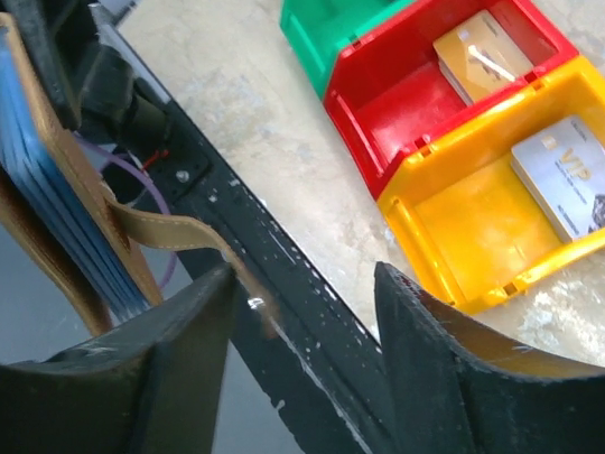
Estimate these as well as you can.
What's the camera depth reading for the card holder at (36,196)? about 12 cm
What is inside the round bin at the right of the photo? No bin there is round; they're rectangular.
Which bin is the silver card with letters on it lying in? The silver card is in the yellow bin.
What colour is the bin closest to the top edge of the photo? It is green.
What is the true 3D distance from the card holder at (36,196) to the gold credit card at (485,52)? about 37 cm
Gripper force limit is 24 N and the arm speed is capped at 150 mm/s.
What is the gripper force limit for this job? 24 N
